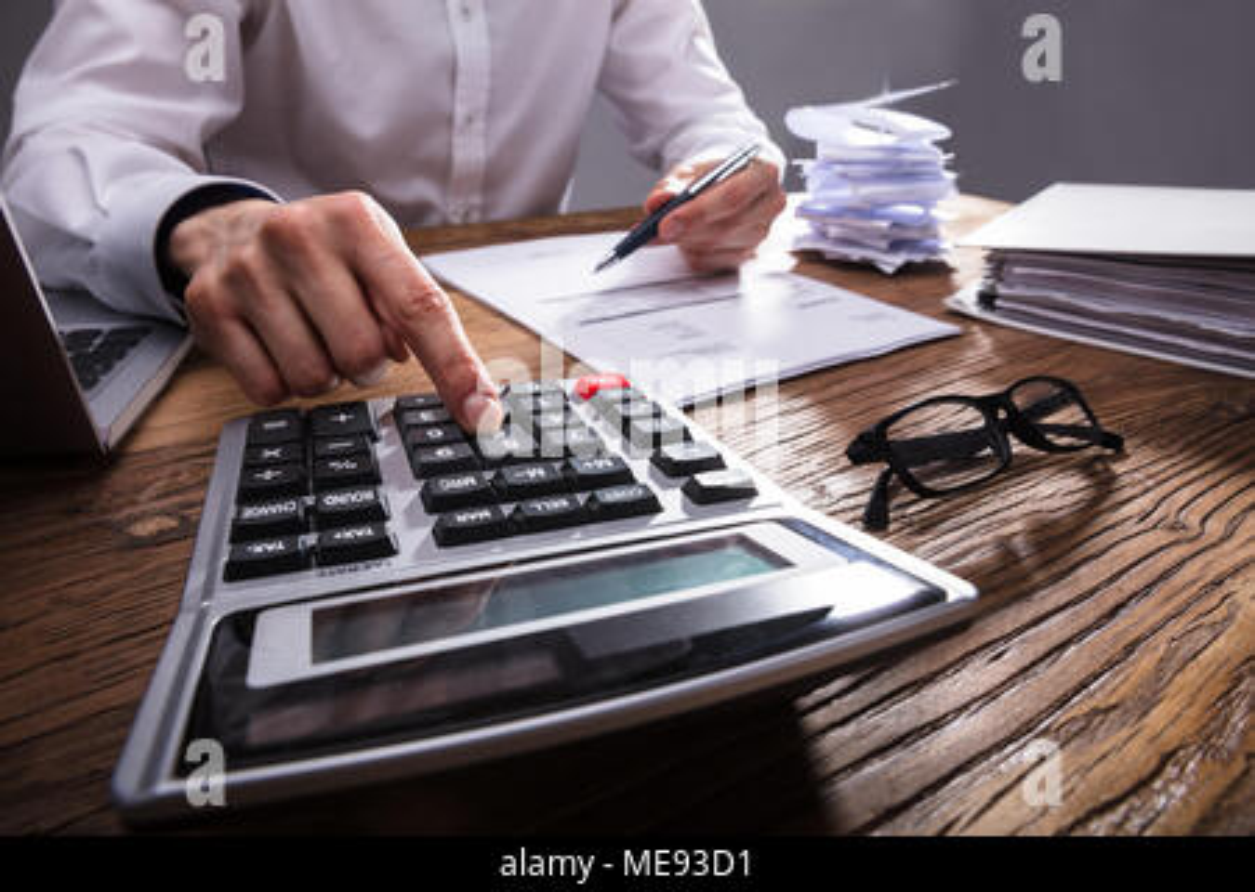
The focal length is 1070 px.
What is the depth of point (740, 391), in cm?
44.2
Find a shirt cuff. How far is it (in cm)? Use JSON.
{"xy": [143, 235], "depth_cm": 49.9}
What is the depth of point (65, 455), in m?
0.386
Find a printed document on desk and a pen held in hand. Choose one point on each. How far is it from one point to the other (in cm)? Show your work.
Printed document on desk: at (681, 316), depth ≈ 54.0 cm
Pen held in hand: at (676, 202), depth ≈ 60.2 cm
Offset in the image plane ≈ 7.2 cm
Depth offset = 60.2 − 54.0 = 6.2 cm
Total distance = √(offset in the image plane² + depth offset²) = √(7.2² + 6.2²) = 9.5 cm
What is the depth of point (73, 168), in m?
0.589
